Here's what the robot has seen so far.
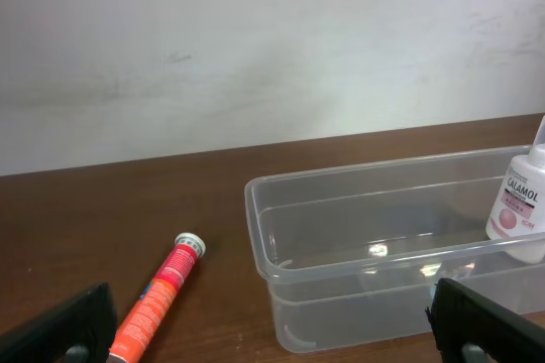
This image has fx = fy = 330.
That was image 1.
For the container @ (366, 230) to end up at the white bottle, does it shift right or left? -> right
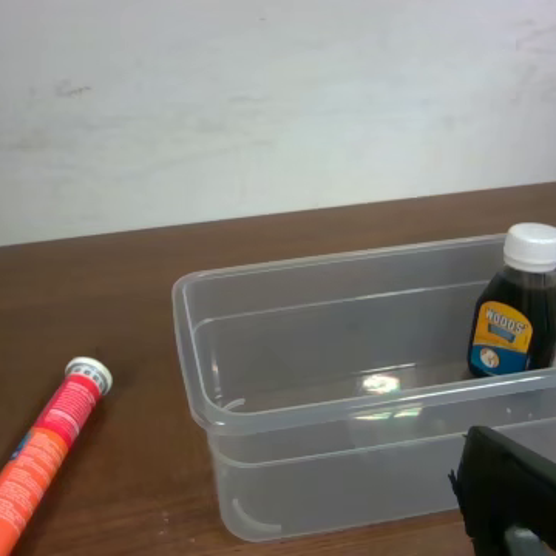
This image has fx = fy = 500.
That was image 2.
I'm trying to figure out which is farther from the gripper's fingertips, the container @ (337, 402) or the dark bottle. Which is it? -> the dark bottle
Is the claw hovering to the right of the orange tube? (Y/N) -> Y
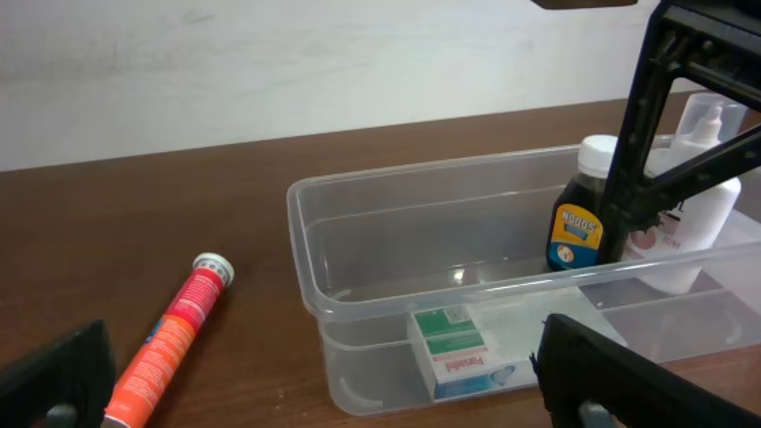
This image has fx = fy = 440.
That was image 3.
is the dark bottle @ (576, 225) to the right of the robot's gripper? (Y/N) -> Y
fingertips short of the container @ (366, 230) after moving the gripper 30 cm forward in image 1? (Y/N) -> N
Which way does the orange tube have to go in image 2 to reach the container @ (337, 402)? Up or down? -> up
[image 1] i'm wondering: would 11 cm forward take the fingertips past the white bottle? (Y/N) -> N
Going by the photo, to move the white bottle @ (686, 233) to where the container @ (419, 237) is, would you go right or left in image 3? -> left
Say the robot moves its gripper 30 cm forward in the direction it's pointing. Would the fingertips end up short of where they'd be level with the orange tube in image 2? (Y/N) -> N
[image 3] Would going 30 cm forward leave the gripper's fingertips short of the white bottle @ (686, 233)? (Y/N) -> N
